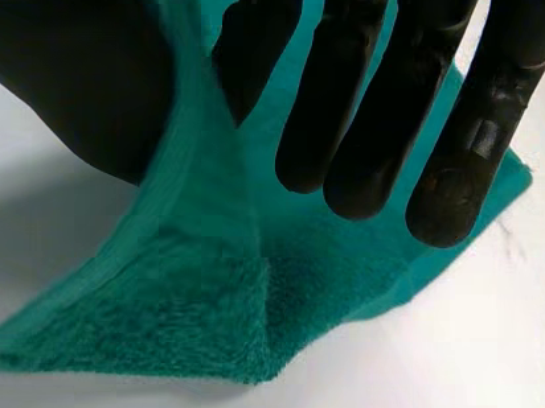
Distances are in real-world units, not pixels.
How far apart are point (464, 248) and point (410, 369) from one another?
9.9 centimetres

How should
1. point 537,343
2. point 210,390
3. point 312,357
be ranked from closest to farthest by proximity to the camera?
point 210,390 → point 312,357 → point 537,343

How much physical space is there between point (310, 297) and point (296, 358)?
27mm

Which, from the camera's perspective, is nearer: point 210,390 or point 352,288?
point 210,390

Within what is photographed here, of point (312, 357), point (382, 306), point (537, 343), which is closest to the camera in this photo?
point (312, 357)

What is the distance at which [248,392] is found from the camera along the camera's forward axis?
19.3 centimetres

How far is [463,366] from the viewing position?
0.271 m

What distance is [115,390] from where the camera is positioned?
167mm

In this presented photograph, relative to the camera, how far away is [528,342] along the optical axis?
317 millimetres

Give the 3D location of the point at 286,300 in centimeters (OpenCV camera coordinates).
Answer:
(0.6, 4.1, 21.7)

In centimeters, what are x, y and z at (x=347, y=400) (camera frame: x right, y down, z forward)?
(3.2, 8.4, 21.8)

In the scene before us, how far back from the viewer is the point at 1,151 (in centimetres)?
17.9

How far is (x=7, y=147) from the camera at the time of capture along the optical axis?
0.592 feet

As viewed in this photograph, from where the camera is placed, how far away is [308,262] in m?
0.233

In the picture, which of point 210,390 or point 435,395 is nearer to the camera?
point 210,390

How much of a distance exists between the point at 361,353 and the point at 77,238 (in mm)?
133

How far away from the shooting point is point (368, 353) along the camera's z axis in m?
0.236

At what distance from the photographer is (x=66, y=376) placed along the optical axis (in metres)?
0.161

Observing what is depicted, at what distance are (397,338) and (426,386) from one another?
0.027m

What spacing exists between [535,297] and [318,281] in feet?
0.637

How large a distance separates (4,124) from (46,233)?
1.63 inches

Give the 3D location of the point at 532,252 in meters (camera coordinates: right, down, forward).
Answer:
(0.185, 0.035, 0.366)

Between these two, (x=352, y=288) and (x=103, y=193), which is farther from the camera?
(x=352, y=288)
